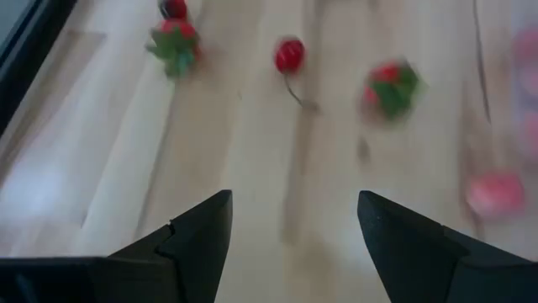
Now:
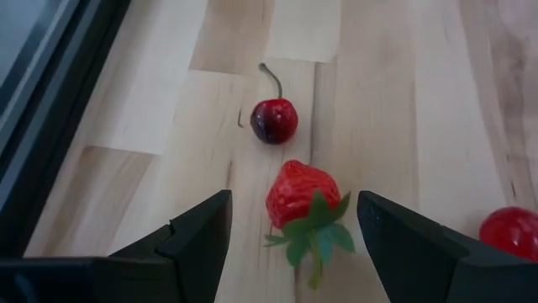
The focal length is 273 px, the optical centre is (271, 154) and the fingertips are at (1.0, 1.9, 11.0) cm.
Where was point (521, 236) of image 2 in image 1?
[287, 54]
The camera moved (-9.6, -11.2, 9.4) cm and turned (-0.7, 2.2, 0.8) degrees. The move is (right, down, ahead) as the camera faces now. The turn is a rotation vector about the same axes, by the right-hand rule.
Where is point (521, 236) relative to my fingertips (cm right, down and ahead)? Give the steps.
Match in image 1: (287, 54)
Lens distortion: small
With the camera's turn undone = (287, 54) rotated by (0.7, -2.2, -0.8) degrees = (275, 50)
Parallax in x = 275 - 521 = -246 px
Pixels from centre = 275 - 271 = 4 px
Depth = (focal length * move right - pixels from centre * move ahead) / parallax = (273 * (-9.6) - 4 * 9.4) / (-246) = (-2620.8 - 37.6) / (-246) = -2658.4 / (-246) = 10.8 cm
Right of the camera = (x - centre x) * depth / focal length = (521 - 271) * 10.8 / 273 = 9.9 cm
Down from the camera = (y - centre y) * depth / focal length = (236 - 154) * 10.8 / 273 = 3.2 cm
Offset = (right, down, depth) - fingertips = (9.9, 3.2, 10.8) - (1.0, 1.9, 11.0) = (8.9, 1.3, -0.2) cm
If I closed now, would that point be between the fingertips? no
